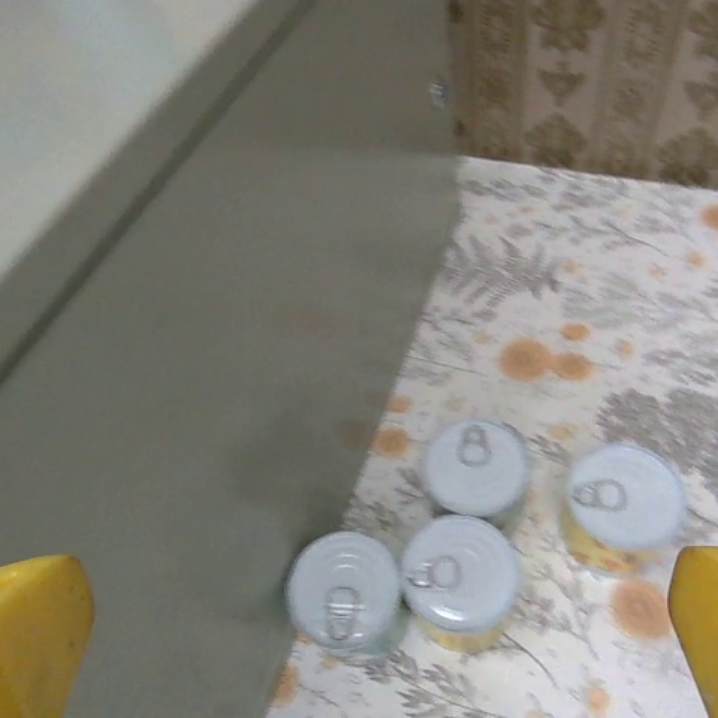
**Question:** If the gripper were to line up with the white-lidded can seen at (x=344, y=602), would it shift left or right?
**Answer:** left

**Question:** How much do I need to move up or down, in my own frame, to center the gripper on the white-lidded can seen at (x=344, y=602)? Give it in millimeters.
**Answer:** down by 227

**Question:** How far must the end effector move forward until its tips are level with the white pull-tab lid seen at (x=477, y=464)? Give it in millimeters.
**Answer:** 274

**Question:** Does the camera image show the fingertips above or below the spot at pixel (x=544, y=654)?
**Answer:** above

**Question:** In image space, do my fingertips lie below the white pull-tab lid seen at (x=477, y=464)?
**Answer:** yes

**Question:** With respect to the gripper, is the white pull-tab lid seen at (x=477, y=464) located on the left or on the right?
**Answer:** right

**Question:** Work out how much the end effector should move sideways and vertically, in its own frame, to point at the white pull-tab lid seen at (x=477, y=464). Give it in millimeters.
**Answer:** right by 75, down by 172

